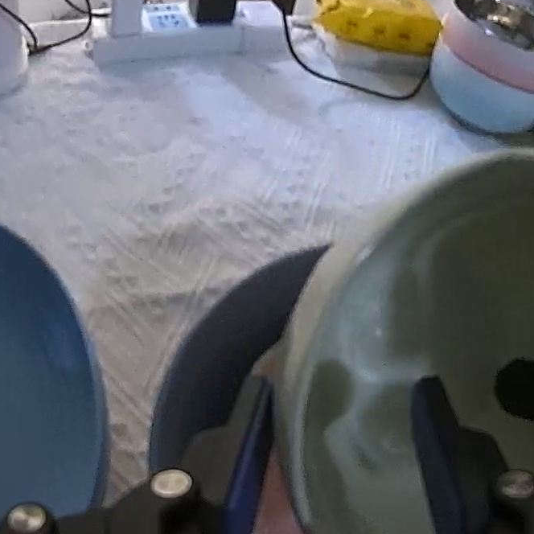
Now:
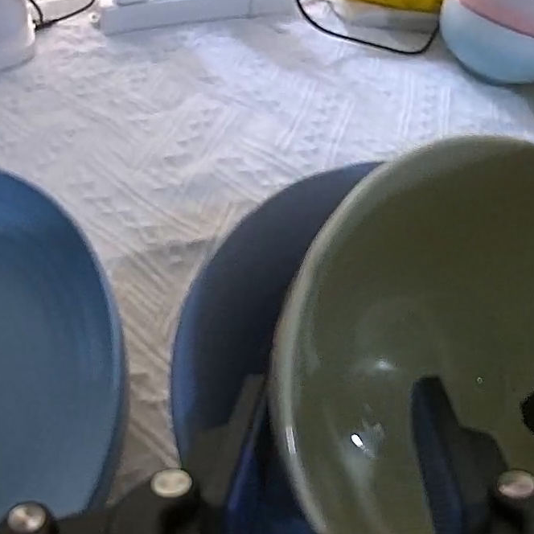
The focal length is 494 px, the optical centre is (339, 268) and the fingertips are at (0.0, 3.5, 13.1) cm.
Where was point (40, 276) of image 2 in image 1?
[25, 323]
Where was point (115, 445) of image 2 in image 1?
[97, 497]
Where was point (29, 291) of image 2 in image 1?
[14, 337]
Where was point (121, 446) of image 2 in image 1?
[103, 492]
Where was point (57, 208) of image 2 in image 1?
[42, 263]
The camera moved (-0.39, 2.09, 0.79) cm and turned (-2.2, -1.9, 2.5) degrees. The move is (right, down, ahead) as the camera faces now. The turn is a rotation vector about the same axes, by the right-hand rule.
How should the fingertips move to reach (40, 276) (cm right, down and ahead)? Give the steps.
In image 1: (25, 323)
Lens distortion: too large to triangulate
Depth ≈ 18.9 cm
Right of the camera ≈ -13.2 cm
Down from the camera ≈ 0.3 cm
Offset = (right, down, depth) − fingertips = (-13.2, 0.3, 18.9) − (0.0, 3.5, 13.1) = (-13.2, -3.2, 5.8) cm
Is that point where the fingertips would close? no
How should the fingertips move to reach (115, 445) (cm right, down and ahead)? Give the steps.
In image 1: (97, 497)
Lens distortion: too large to triangulate
Depth ≈ 14.2 cm
Right of the camera ≈ -7.3 cm
Down from the camera ≈ 5.8 cm
Offset = (right, down, depth) − fingertips = (-7.3, 5.8, 14.2) − (0.0, 3.5, 13.1) = (-7.3, 2.3, 1.1) cm
Is that point where the fingertips would close? no
